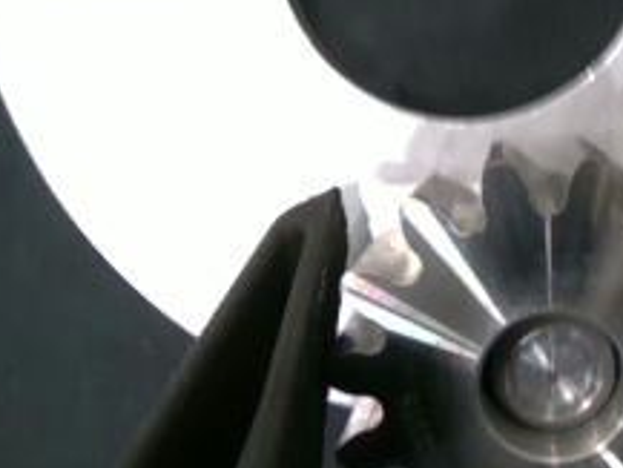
| nearer of pixel (67, 440) and the larger gear at (526, 377) | larger gear at (526, 377) |
| distance camera to pixel (144, 93) (millimeters) | 138 |
| distance camera to pixel (480, 288) (millimeters) | 100 |
| camera-to-pixel (472, 345) distance (millimeters) | 101 |
| range pixel (472, 345) to the larger gear at (526, 377) (millimeters) | 7 |
| measured distance pixel (162, 251) to pixel (144, 93) (millimeters) | 23 |
| pixel (113, 156) observed depth (millimeters) | 140 |
| nearer item, pixel (279, 357) vs pixel (162, 251) | pixel (279, 357) |
